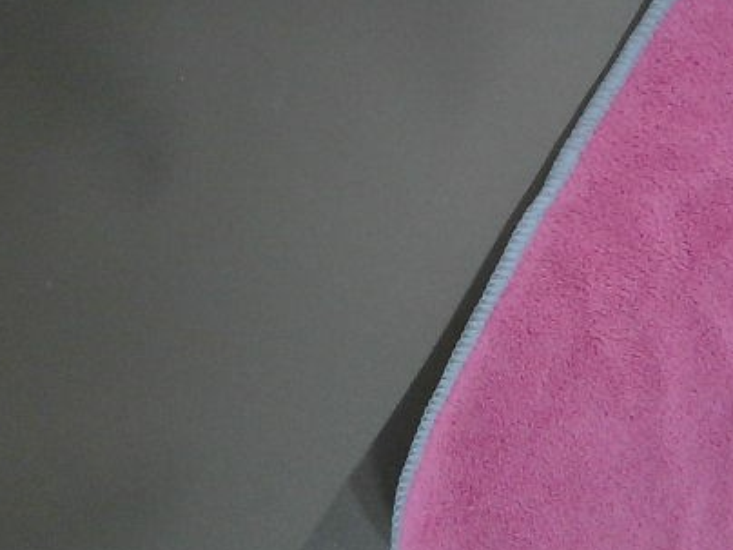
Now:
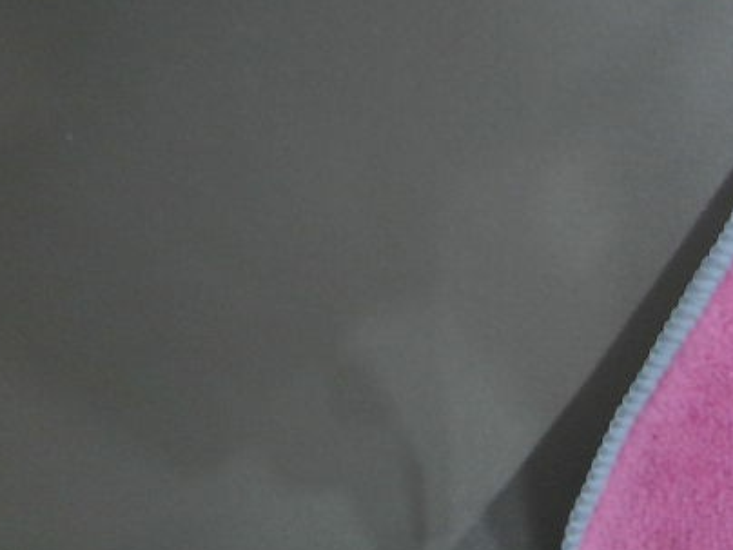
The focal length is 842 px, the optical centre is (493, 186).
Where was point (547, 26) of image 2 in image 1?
[359, 172]
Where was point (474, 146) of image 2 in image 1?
[318, 252]
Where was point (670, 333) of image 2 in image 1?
[456, 357]
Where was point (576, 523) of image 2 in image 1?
[403, 484]
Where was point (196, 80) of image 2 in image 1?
[132, 230]
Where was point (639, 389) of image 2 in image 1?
[438, 395]
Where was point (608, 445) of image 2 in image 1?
[421, 432]
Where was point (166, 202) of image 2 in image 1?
[119, 309]
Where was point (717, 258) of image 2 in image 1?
[483, 307]
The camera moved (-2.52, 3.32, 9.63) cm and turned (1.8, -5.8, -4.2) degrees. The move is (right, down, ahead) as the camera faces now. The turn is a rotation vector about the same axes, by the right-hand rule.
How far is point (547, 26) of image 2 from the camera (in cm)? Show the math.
Same point in image 1: (359, 172)
Lens distortion: small
Corrected for the turn = (359, 172) rotated by (-1.8, 5.8, 4.2) degrees = (446, 192)
Disparity in y = 192 - 26 = 166 px
Pixels from centre = 192 - 186 = 6 px
Depth = (focal length × move down - pixels from centre × move ahead) / disparity = (842 × 3.32 - 6 × 9.63) / 166 = (2795.44 - 57.78) / 166 = 2737.66 / 166 = 16.5 cm
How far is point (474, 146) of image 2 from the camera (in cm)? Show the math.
Same point in image 1: (318, 252)
Lens distortion: small
Corrected for the turn = (318, 252) rotated by (-1.8, 5.8, 4.2) degrees = (400, 268)
Disparity in y = 268 - 146 = 122 px
Pixels from centre = 268 - 186 = 82 px
Depth = (focal length × move down - pixels from centre × move ahead) / disparity = (842 × 3.32 - 82 × 9.63) / 122 = (2795.44 - 789.66) / 122 = 2005.78 / 122 = 16.4 cm
